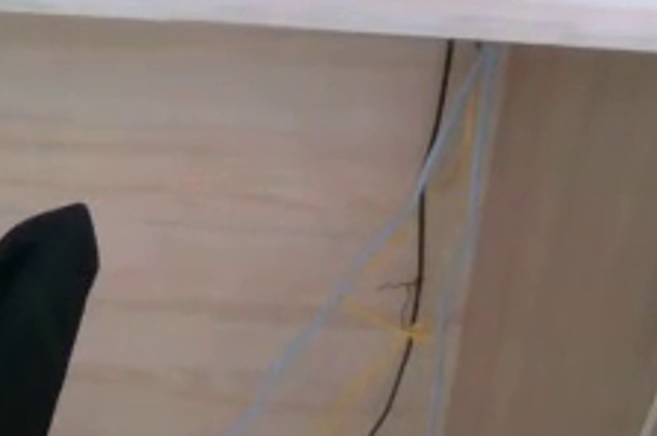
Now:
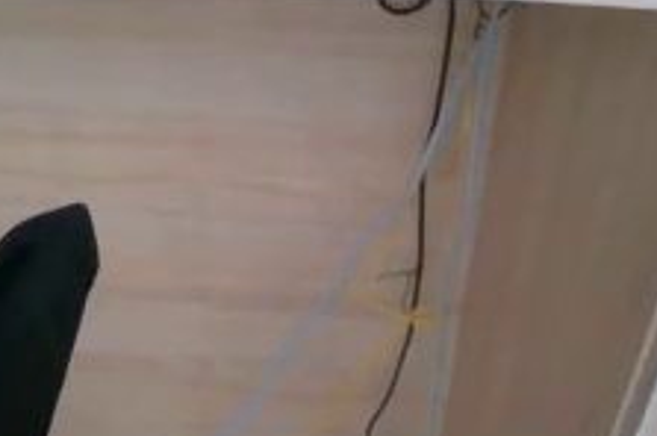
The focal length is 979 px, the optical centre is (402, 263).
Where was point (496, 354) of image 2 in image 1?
[499, 375]
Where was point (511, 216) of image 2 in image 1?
[514, 233]
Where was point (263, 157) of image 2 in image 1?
[259, 167]
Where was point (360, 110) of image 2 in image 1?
[359, 119]
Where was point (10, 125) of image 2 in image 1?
out of view
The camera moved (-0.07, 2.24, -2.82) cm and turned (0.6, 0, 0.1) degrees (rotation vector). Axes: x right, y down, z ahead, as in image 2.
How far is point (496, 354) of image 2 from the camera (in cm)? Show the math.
In image 1: (499, 375)
Lens distortion: small
Without the rotation = (499, 375) rotated by (-0.6, 0, -0.1) degrees = (499, 385)
Parallax in y = 385 - 354 = 31 px
Pixels from centre = 385 - 263 = 122 px
Depth = (focal length * move down - pixels from centre * move ahead) / parallax = (979 * 2.24 - 122 * (-2.82)) / 31 = (2192.96 - (-344.04)) / 31 = 2537 / 31 = 81.8 cm
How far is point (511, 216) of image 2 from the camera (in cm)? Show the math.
In image 1: (514, 233)
Lens distortion: small
Without the rotation = (514, 233) rotated by (-0.6, 0, -0.1) degrees = (514, 243)
Parallax in y = 243 - 216 = 27 px
Pixels from centre = 243 - 263 = -20 px
Depth = (focal length * move down - pixels from centre * move ahead) / parallax = (979 * 2.24 - (-20) * (-2.82)) / 27 = (2192.96 - 56.4) / 27 = 2136.56 / 27 = 79.1 cm
